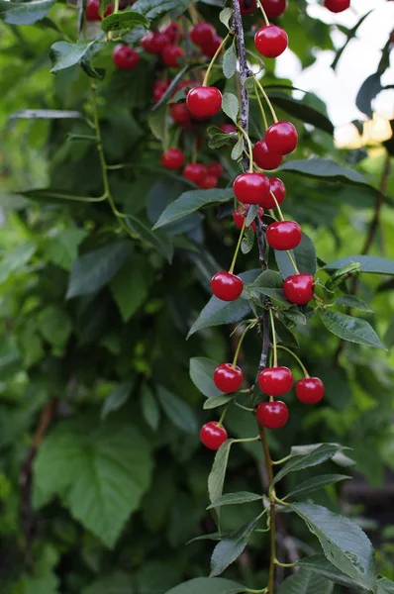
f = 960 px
I'd like the distance from the camera to the serrated leaf at (x=192, y=204). Answer in inches. Roughly is fine. Just the number.
22
what is distance of the cherry stem at (x=273, y=340) to the camera
Answer in inches. Roughly is fine. Just the number.
20
